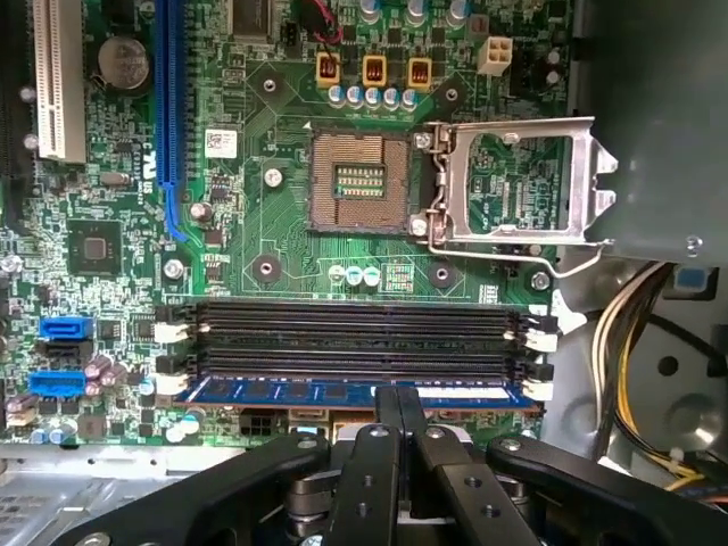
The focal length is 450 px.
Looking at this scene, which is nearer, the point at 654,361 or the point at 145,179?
the point at 145,179

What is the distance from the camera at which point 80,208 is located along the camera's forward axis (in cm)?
18.5

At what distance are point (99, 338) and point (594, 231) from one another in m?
0.208

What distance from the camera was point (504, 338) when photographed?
0.193 meters

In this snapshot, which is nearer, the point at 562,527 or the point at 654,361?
the point at 562,527

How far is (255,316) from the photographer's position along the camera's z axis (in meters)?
0.189

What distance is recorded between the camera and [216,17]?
17.9cm

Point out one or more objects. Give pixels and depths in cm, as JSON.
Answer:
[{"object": "green motherboard", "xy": [286, 246], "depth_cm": 19.0}, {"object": "ram", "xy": [295, 393], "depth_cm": 17.2}, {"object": "open processor socket", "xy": [357, 178], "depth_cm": 18.8}]

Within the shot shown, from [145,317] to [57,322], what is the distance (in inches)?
1.30

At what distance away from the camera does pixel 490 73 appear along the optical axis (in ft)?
0.601

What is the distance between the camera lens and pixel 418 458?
11.2cm

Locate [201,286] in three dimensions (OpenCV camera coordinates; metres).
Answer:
(-0.069, 0.003, 0.191)

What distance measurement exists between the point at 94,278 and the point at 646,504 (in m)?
0.202

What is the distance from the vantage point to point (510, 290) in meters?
0.196

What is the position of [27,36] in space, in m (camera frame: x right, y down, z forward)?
(-0.132, -0.095, 0.175)

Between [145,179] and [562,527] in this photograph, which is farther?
[145,179]

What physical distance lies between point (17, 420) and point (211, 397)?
0.094m

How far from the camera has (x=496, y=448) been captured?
0.111 m
